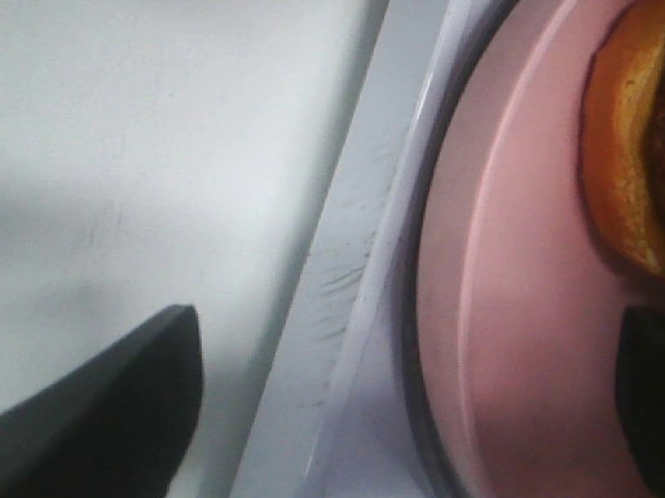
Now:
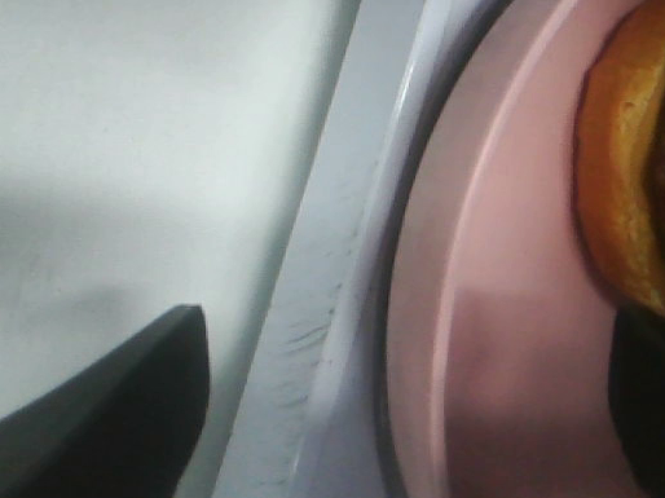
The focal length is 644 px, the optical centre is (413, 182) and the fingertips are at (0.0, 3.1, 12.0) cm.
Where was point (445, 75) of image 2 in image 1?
[468, 56]
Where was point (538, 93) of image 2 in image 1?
[550, 72]
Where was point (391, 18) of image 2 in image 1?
[421, 1]
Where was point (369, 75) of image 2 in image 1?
[400, 56]
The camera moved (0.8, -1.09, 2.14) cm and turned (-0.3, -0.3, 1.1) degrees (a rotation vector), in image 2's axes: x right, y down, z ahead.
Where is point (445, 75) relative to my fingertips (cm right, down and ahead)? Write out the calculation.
Match in image 1: (468, 56)
Lens distortion: small
Without the rotation = (468, 56) rotated by (0.3, 0.3, -1.1) degrees = (469, 51)
Disparity in x = 469 - 445 = 24 px
Pixels from centre = 469 - 413 = 56 px
Depth = (focal length * move right - pixels from centre * move ahead) / disparity = (644 * 0.8 - 56 * 2.14) / 24 = (515.2 - 119.84) / 24 = 395.36 / 24 = 16.5 cm
Right of the camera = (x - centre x) * depth / focal length = (445 - 413) * 16.5 / 644 = 0.8 cm
Down from the camera = (y - centre y) * depth / focal length = (75 - 182) * 16.5 / 644 = -2.7 cm
Offset = (right, down, depth) - fingertips = (0.8, -2.7, 16.5) - (0.0, 3.1, 12.0) = (0.8, -5.8, 4.5) cm
Between the fingers? no
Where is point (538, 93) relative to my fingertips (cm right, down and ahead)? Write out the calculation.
Match in image 1: (550, 72)
Lens distortion: small
Without the rotation = (550, 72) rotated by (0.3, 0.3, -1.1) degrees = (551, 66)
Disparity in y = 66 - 93 = -27 px
Pixels from centre = 66 - 182 = -116 px
Depth = (focal length * move down - pixels from centre * move ahead) / disparity = (644 * (-1.09) - (-116) * 2.14) / (-27) = (-701.96 - (-248.24)) / (-27) = -453.72 / (-27) = 16.8 cm
Right of the camera = (x - centre x) * depth / focal length = (538 - 413) * 16.8 / 644 = 3.3 cm
Down from the camera = (y - centre y) * depth / focal length = (93 - 182) * 16.8 / 644 = -2.3 cm
Offset = (right, down, depth) - fingertips = (3.3, -2.3, 16.8) - (0.0, 3.1, 12.0) = (3.3, -5.4, 4.8) cm
Between the fingers? no
